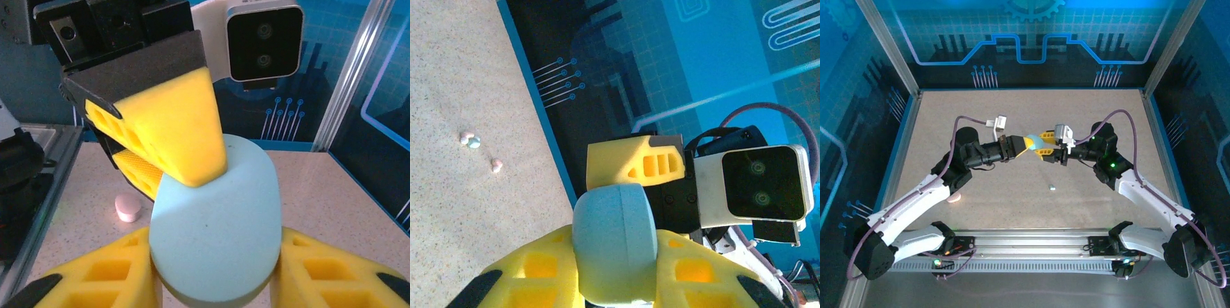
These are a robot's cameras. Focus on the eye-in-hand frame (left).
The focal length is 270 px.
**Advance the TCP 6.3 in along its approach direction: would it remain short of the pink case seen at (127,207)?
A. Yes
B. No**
A

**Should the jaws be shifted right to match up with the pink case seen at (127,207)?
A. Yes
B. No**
B

